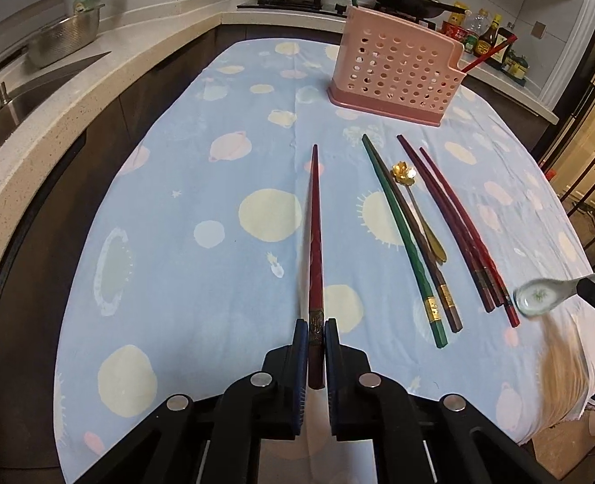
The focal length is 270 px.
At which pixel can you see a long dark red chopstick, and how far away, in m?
[314, 229], 0.207 m

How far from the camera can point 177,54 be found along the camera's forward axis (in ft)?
1.404

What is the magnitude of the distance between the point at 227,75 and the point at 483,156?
0.423m

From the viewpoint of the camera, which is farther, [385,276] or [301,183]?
[301,183]

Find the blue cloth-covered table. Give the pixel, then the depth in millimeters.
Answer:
(173,216), 205 millimeters

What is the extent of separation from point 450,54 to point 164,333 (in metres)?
0.434

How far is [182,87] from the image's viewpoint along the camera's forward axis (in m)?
0.523

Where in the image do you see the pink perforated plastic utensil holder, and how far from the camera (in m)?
(393,80), 0.306 m

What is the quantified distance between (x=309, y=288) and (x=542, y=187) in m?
0.492

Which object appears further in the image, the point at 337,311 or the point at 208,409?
the point at 337,311

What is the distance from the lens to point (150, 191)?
21.8 cm

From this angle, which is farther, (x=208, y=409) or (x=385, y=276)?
(x=385, y=276)

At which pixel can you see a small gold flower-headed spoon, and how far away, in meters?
[422, 213], 0.243 meters

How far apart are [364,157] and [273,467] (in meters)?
0.285

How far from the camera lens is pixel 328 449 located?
0.405 ft

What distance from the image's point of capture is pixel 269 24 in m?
0.598

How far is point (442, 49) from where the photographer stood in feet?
0.836

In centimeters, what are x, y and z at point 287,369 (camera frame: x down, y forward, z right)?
(4.0, 8.0, -0.4)

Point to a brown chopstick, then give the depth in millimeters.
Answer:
(424, 246), 215 millimeters

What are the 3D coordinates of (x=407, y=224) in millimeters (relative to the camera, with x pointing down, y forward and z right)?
(-16, 232, 98)

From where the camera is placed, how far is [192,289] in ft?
0.567

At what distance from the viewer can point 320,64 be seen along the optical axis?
43.6 cm

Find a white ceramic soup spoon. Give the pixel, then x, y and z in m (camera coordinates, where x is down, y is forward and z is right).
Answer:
(547, 294), at (0.050, 0.185, 0.250)
